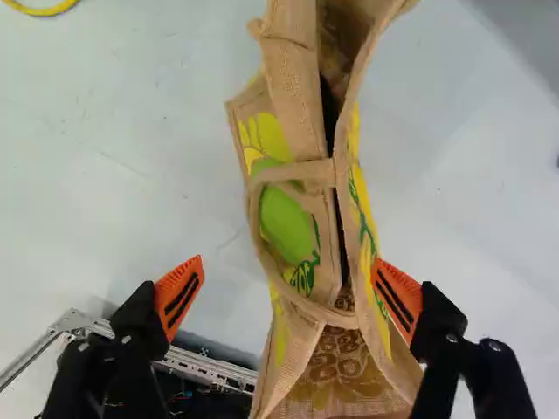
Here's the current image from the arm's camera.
Estimate depth: the looped handle at pixel <254, 221>. In m, please. Number only. 0.393
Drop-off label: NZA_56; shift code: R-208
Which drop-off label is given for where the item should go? The drop-off label is NZA_56.
I'd like to know which is nearer the camera: the spot at pixel <101, 70> or the bag at pixel <286, 221>. bag at pixel <286, 221>
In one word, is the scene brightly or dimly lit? Brightly
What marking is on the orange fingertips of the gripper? Black stripes
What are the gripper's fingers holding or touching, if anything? Nothing clearly gripped; the fingers are open
